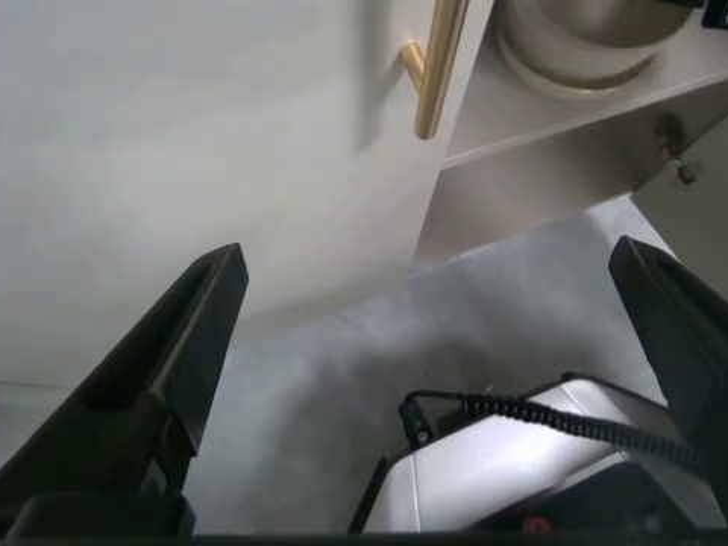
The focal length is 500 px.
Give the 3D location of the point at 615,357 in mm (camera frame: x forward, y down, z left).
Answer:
(780, 139, -413)

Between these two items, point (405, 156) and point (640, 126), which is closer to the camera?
point (405, 156)

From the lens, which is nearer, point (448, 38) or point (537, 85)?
point (448, 38)

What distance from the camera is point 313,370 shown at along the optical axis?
759 mm

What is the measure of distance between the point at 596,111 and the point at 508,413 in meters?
0.308

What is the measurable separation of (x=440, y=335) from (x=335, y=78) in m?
0.598

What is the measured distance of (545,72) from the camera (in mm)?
413

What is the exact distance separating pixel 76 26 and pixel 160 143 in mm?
71

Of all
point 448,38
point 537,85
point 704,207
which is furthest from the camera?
point 704,207

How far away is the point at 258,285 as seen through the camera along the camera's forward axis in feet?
1.581

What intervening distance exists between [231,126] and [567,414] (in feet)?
1.466

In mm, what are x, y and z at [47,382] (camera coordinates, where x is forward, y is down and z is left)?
(507, 110, 315)

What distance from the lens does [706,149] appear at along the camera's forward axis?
586 mm

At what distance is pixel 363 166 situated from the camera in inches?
12.82

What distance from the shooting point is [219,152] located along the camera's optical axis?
0.837ft

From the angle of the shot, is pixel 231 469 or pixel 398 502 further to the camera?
pixel 231 469

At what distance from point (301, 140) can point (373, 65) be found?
60 millimetres

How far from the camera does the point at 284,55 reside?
20.8cm

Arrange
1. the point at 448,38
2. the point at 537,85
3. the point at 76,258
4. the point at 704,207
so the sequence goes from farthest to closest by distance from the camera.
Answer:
the point at 704,207 > the point at 537,85 > the point at 76,258 > the point at 448,38

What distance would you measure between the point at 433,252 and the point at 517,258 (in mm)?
192

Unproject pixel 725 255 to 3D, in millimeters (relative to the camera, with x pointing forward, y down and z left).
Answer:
(632, -24, -491)

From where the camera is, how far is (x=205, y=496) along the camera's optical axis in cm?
70.6

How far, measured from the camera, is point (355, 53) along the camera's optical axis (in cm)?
22.2
